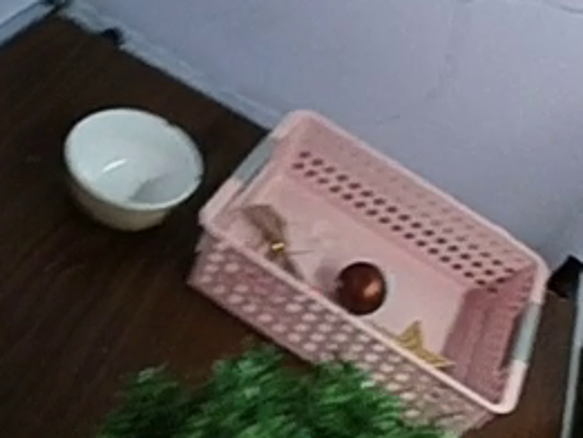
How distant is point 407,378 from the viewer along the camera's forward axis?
0.590m

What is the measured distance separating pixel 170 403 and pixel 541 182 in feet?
2.035

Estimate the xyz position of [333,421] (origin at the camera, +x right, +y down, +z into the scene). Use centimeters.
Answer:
(1.8, 8.0, 29.3)

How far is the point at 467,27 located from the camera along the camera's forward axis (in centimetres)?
75.2

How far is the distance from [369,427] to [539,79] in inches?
22.45

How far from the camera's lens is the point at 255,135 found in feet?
2.672

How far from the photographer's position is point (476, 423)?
58.7 centimetres

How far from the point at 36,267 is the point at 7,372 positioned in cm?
10.3

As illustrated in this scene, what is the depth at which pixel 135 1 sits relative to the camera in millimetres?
865

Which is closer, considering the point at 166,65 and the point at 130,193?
the point at 130,193

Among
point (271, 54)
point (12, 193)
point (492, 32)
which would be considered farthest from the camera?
point (271, 54)

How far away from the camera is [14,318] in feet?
1.818

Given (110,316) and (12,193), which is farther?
(12,193)

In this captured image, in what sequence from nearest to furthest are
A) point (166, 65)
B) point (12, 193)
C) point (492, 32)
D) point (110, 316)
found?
1. point (110, 316)
2. point (12, 193)
3. point (492, 32)
4. point (166, 65)

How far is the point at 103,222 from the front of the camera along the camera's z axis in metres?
0.632

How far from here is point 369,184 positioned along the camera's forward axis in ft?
2.452

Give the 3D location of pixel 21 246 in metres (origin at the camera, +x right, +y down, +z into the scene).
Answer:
(-0.225, 0.026, 0.601)

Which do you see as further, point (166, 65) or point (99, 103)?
point (166, 65)

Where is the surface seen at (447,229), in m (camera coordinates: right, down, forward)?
(0.156, 0.012, 0.741)

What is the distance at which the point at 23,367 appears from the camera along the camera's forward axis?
1.740 feet

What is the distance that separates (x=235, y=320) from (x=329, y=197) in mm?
194

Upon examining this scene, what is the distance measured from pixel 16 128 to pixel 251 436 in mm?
519

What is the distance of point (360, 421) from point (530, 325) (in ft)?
1.316
